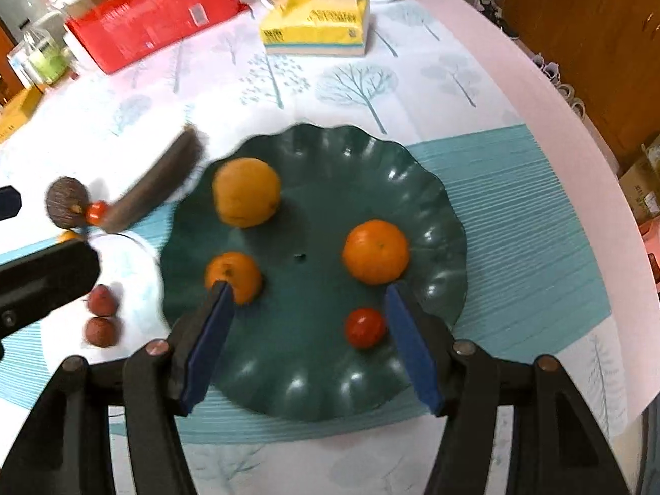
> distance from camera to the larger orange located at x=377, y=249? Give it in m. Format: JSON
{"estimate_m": 0.199}
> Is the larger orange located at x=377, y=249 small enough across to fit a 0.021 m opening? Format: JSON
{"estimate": false}
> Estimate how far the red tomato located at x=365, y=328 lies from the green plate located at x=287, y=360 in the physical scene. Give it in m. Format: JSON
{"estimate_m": 0.062}
